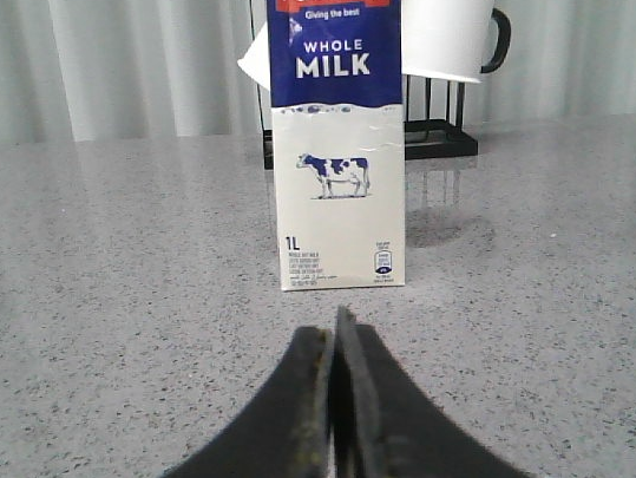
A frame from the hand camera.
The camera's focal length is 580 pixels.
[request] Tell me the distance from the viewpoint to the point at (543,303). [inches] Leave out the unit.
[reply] 12.5
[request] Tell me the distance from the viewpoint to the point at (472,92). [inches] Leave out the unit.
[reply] 30.7
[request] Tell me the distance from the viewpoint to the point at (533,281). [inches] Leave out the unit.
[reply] 13.5
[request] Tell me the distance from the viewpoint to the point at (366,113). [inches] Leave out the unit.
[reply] 11.8
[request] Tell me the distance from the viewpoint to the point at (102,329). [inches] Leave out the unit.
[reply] 12.5
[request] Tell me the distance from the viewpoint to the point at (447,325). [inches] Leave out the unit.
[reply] 11.9
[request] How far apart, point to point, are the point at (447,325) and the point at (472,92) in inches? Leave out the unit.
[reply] 21.8
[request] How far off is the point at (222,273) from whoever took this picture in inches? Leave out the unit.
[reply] 14.8
